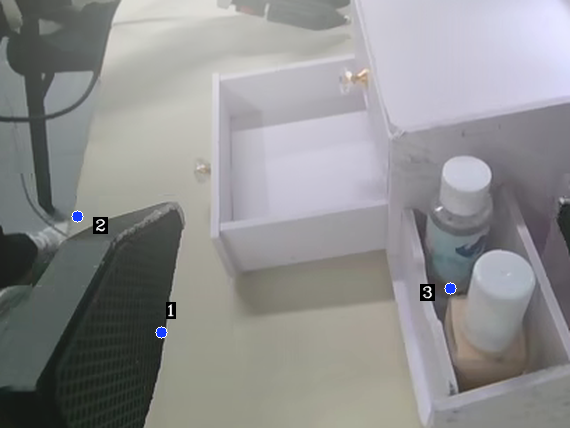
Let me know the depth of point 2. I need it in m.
0.413
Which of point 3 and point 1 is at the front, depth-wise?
point 1
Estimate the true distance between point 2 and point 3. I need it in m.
0.270
